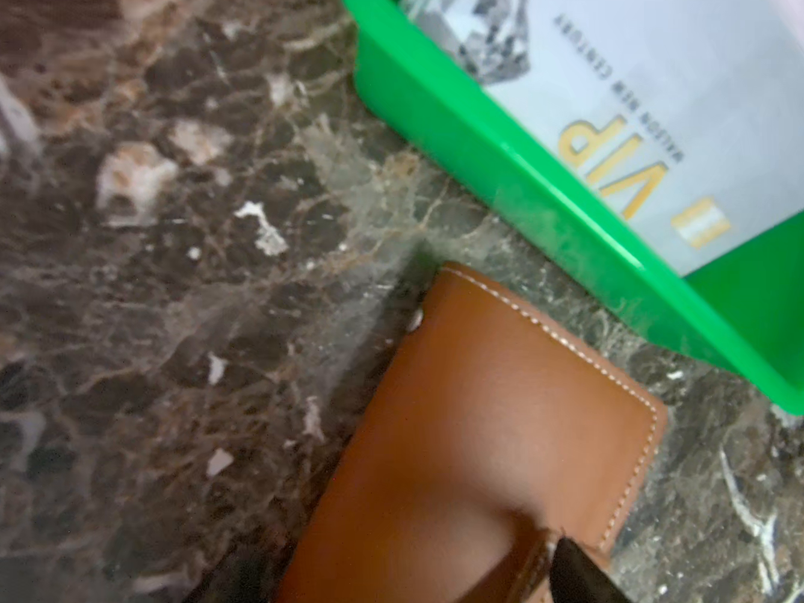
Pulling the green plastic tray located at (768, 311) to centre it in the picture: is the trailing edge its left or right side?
Right
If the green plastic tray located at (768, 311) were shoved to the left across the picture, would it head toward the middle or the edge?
The middle
